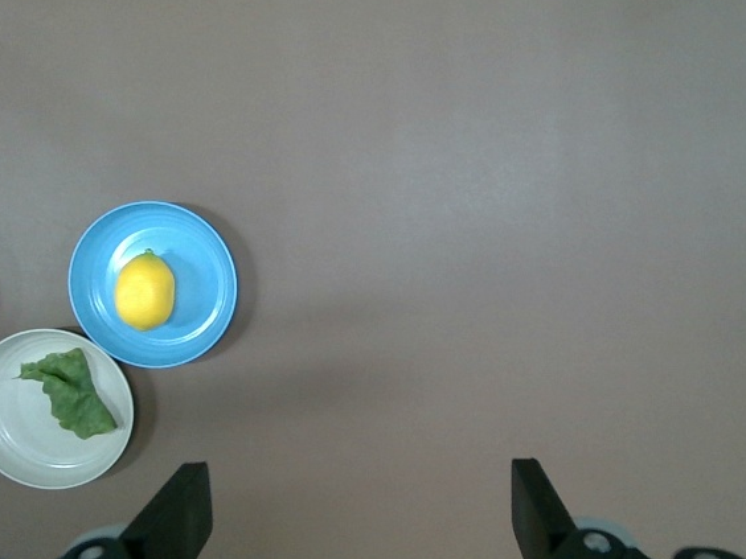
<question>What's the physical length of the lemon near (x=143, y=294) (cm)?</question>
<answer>My estimate is 8.8 cm.</answer>
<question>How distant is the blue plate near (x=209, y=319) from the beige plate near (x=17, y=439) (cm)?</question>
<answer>Roughly 27.9 cm.</answer>
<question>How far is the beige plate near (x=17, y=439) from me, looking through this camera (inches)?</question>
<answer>24.3 in.</answer>
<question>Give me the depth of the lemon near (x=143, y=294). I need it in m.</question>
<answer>0.559 m, roughly.</answer>
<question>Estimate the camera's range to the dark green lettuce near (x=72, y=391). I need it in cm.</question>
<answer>Roughly 60.6 cm from the viewpoint.</answer>
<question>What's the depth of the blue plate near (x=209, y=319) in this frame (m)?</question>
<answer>Estimated at 0.616 m.</answer>
